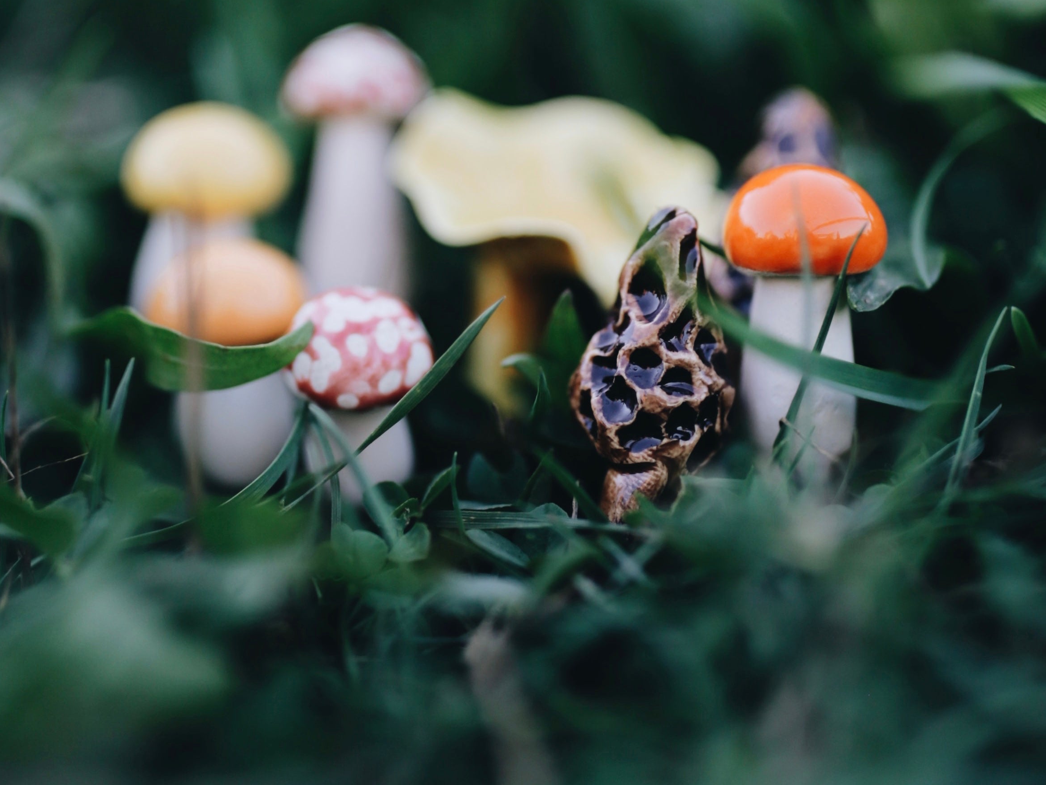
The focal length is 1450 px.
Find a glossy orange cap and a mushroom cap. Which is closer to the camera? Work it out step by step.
Glossy orange cap: pixel (800, 218), depth ≈ 9.6 cm
Mushroom cap: pixel (550, 176), depth ≈ 12.0 cm
Compare the depths: 9.6 < 12.0
Closer: glossy orange cap
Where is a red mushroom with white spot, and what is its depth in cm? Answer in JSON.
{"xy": [352, 155], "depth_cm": 12.5}
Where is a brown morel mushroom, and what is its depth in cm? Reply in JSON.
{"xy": [655, 372], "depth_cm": 9.9}
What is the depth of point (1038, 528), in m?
0.090
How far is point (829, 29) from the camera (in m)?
0.130
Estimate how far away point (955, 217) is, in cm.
11.6
